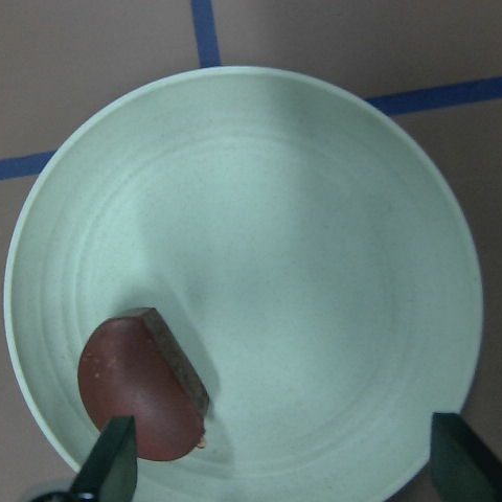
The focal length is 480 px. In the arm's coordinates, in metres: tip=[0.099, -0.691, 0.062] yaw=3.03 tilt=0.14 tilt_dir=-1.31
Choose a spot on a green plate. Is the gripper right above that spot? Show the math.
Green plate: at (250, 203)
Where the gripper would land: (278, 381)
Offset right in the picture ≈ -0.010 m
Offset up in the picture ≈ 0.081 m
Picture right, in the arm's axes = (cos(yaw), sin(yaw)) = (cos(3.03), sin(3.03)) = (-0.994, 0.111)
Picture up, in the arm's axes = (-sin(yaw), cos(yaw)) = (-0.111, -0.994)
Move = offset right · picture right + offset up · picture up = -0.010 · (-0.994, 0.111) + 0.081 · (-0.111, -0.994) = (0.001, -0.082) m
Target = tip + move = (0.099, -0.691) + (0.001, -0.082) = (0.100, -0.773) m
Distance to move = √(0.001² + (-0.082)²) = 0.082 m
Lined up (within 0.02 m)? 0.082 ≥ 0.02, so no
